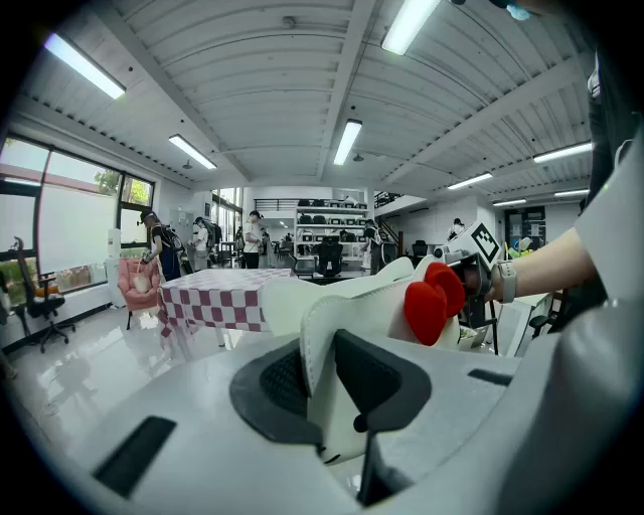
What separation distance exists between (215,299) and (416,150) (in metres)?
3.874

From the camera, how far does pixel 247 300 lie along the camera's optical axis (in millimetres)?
728

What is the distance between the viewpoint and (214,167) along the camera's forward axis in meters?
2.383

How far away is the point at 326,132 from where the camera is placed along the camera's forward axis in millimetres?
2039

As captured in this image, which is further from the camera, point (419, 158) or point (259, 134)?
point (419, 158)

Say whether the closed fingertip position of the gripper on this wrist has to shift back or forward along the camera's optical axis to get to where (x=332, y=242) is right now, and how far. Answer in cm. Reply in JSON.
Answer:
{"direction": "forward", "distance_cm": 292.2}

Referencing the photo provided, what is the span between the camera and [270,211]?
5.945m

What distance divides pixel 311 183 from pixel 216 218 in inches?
156.29

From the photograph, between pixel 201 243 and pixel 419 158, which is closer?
pixel 419 158

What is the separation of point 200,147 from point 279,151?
1600mm

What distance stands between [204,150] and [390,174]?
4.519 meters

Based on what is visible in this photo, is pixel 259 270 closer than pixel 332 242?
Yes

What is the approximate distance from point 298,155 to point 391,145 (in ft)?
6.409

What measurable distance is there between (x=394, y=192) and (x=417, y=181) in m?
0.757

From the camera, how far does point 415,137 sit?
2.052 meters

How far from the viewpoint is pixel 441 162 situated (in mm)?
2643

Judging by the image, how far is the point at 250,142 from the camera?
7.522ft

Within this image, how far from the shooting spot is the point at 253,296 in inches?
28.77

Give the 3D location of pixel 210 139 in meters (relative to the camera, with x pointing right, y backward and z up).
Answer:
(-1.856, -1.784, 1.955)

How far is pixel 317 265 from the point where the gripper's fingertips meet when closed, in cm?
334.8

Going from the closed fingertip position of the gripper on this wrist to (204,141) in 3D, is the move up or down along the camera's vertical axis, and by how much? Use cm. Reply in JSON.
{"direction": "up", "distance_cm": 218.1}

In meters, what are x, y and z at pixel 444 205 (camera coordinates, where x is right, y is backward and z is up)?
(4.243, -4.369, 1.823)

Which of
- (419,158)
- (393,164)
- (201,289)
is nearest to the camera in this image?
(201,289)

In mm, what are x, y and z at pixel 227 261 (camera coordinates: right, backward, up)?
(-3263, -4708, -122)

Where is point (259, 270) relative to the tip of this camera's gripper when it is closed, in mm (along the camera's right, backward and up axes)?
(-570, -1160, -57)

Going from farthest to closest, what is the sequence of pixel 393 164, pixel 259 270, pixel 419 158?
pixel 393 164
pixel 419 158
pixel 259 270

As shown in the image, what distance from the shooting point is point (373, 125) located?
1.925 metres
